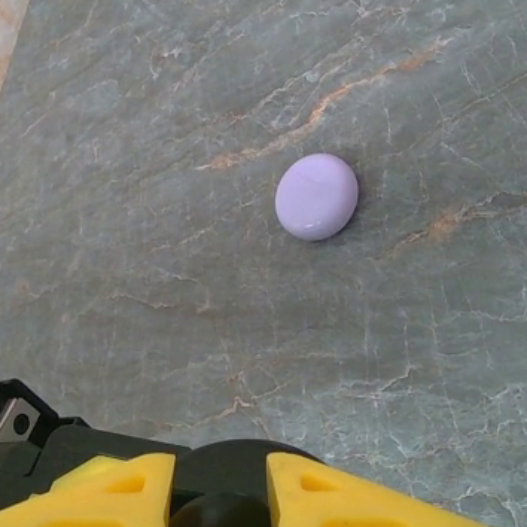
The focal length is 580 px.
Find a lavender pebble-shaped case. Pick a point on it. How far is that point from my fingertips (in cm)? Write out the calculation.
Where the fingertips would meet: at (225, 480), depth ≈ 9.3 cm
Lavender pebble-shaped case: at (316, 195), depth ≈ 31.8 cm
Ahead = object depth - fingertip depth = 31.8 - 9.3 = 22.5 cm
Right of the fingertips ≈ 5.0 cm
Down from the fingertips ≈ -7.1 cm
Total distance = √(ahead² + right² + down²) = √(22.5² + 5.0² + (-7.1)²) = 24.1 cm
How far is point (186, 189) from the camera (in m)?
0.418
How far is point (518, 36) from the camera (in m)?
0.289
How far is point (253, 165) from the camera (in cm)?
38.2
